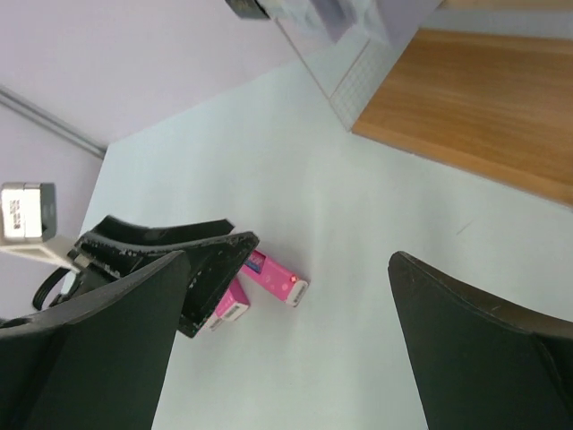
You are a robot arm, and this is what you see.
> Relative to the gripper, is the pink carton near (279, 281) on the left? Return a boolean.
True
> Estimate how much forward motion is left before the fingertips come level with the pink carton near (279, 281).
About 5.5 inches.
